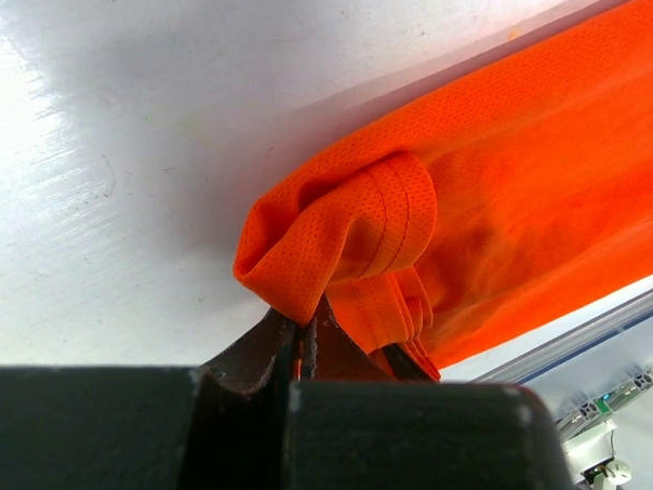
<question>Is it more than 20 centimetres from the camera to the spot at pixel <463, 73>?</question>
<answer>nope</answer>
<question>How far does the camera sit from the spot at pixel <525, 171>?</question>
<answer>Around 15.9 centimetres.</answer>
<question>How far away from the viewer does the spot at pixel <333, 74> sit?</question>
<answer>The camera is 10.4 centimetres from the spot at pixel <333, 74>.</answer>
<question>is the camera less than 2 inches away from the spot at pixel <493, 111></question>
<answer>nope</answer>
